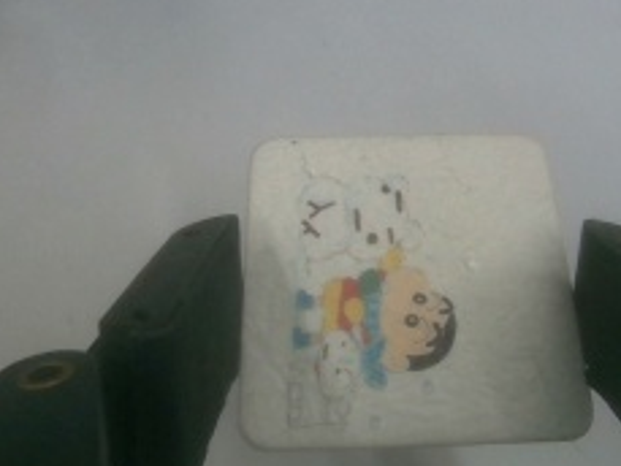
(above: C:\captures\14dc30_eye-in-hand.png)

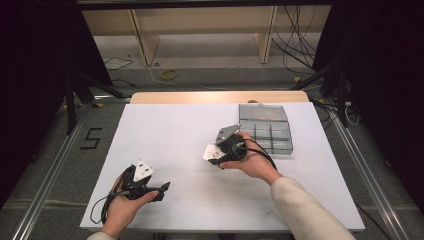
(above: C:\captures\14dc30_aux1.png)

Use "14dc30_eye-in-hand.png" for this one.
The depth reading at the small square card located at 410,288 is 93mm.
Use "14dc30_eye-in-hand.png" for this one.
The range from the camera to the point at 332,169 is 104mm.
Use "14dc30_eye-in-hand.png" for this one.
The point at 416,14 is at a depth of 219mm.
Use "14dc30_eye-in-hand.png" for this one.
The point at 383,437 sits 86mm from the camera.
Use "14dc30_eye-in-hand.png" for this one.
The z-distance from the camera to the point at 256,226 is 100mm.
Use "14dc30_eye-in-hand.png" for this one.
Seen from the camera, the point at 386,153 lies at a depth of 106mm.
